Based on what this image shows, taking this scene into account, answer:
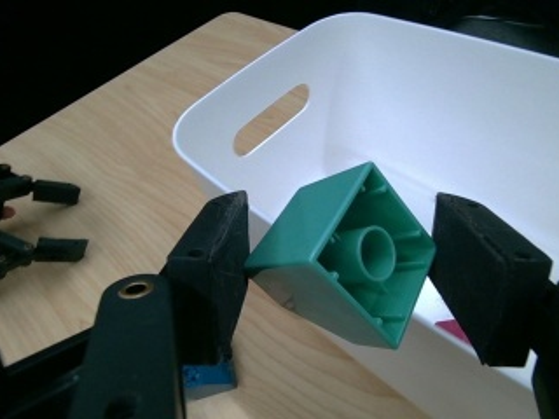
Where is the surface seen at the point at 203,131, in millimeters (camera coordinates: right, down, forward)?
(-48, -50, 249)

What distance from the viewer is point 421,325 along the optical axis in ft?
0.432

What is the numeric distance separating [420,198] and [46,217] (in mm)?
385

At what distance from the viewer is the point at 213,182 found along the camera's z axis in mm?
193

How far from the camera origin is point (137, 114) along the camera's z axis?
1.688ft

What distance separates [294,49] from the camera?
0.902ft

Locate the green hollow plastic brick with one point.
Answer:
(343,250)

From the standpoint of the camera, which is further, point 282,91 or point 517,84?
point 282,91

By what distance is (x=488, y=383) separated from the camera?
13.2 cm

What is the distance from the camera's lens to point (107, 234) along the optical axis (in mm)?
391

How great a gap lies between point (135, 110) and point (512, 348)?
53.2 centimetres

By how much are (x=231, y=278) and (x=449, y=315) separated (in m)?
0.240

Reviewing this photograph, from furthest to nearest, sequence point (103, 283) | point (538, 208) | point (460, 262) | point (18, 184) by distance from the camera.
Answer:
point (18, 184), point (103, 283), point (538, 208), point (460, 262)

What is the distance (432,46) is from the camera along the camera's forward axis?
253mm

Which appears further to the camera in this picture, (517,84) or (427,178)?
(427,178)

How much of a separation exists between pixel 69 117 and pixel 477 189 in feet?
1.708

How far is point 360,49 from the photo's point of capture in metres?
0.293

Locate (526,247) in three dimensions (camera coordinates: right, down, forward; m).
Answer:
(0.049, 0.007, 0.071)
